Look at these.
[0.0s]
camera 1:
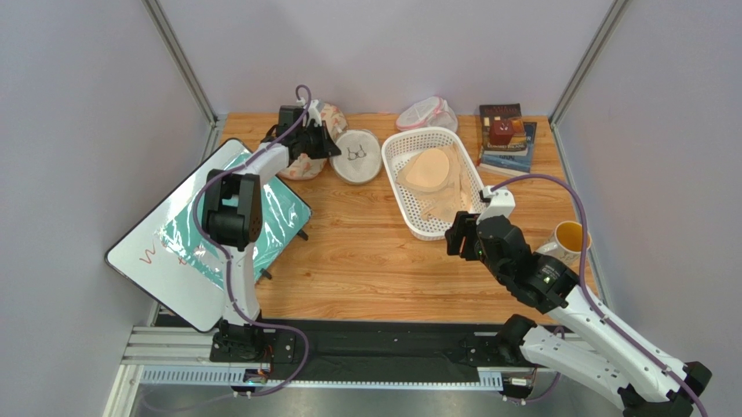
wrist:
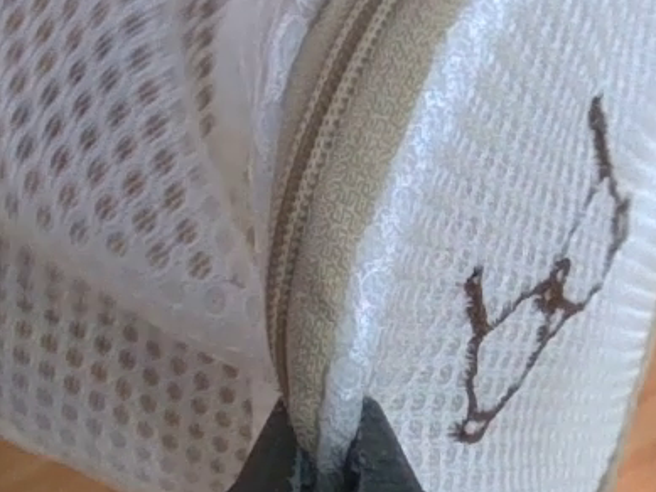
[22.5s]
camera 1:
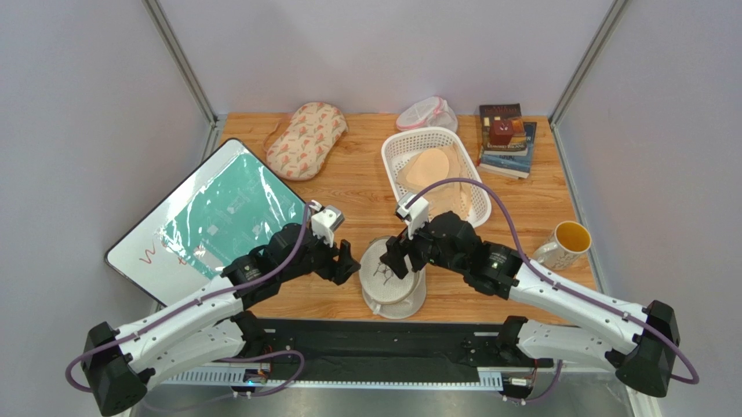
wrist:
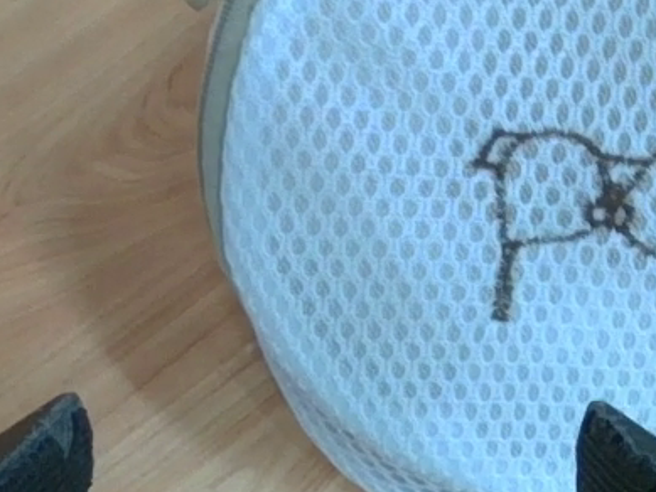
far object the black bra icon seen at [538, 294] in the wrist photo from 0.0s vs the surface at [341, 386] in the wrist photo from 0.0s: the black bra icon seen at [538, 294] in the wrist photo from 0.0s
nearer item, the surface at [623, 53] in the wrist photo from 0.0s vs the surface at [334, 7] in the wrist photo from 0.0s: the surface at [334, 7] in the wrist photo from 0.0s
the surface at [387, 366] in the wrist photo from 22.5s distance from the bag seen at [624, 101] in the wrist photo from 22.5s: 70 millimetres
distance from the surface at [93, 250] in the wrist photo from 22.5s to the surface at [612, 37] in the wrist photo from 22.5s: 142 millimetres
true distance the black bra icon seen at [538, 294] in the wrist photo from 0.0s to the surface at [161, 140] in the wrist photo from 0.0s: 55 millimetres
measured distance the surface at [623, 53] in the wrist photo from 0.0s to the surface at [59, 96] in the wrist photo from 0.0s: 74 millimetres
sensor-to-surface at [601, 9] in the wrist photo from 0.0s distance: 137 millimetres
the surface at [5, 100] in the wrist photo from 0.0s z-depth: 145 millimetres
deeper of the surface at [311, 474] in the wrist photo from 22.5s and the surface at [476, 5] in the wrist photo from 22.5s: the surface at [311, 474] in the wrist photo from 22.5s
